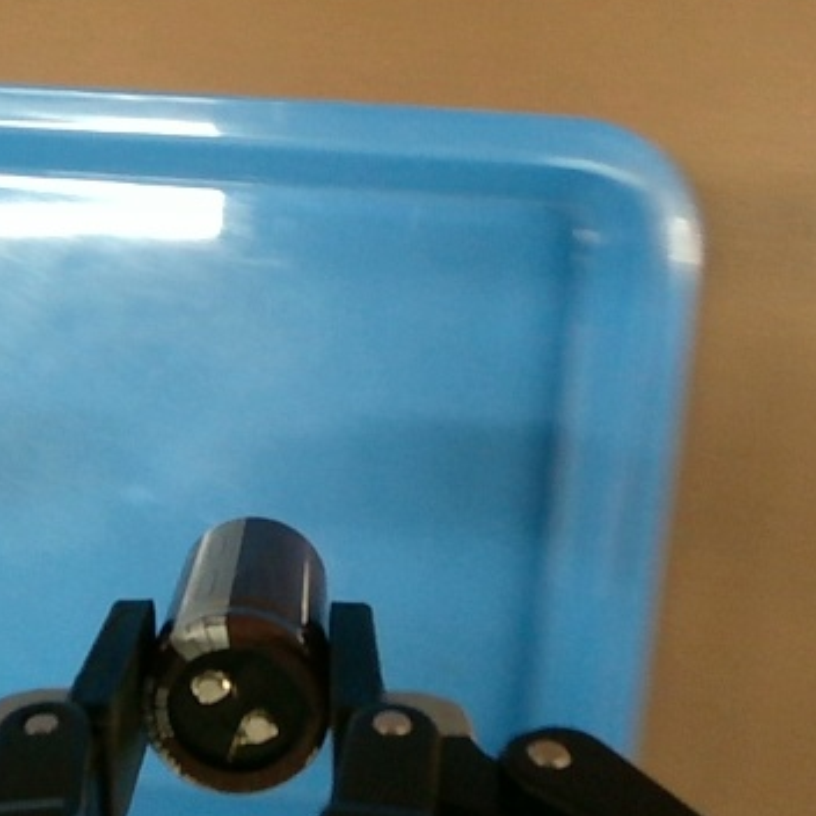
How far does the capacitor at pixel (242, 650) extend at its longest?

about 47 mm

Looking at the picture, what's the actual width of the capacitor at pixel (242, 650)?

about 26 mm

Estimate the distance from the camera to the capacitor at pixel (242, 650).

about 136 mm

